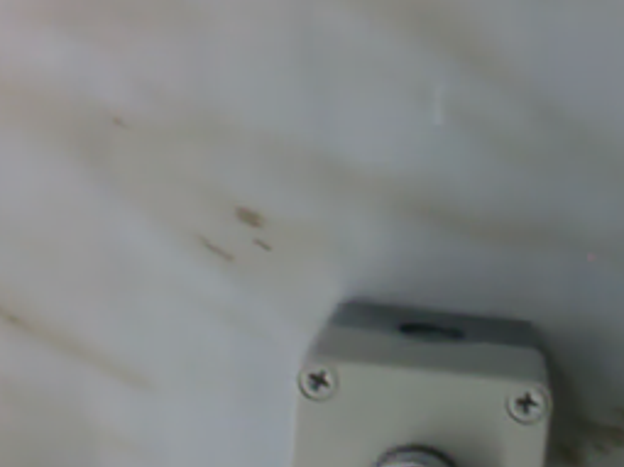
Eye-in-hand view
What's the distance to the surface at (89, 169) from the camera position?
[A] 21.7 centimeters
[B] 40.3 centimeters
B
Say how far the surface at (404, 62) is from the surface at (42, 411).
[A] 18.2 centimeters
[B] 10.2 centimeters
A
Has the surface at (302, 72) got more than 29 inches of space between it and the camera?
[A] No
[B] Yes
A
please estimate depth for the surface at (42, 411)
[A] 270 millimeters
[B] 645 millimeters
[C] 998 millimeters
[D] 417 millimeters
D
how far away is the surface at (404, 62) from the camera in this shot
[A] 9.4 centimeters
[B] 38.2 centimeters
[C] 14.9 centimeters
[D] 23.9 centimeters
B
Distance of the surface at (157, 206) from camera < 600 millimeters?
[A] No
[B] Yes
B
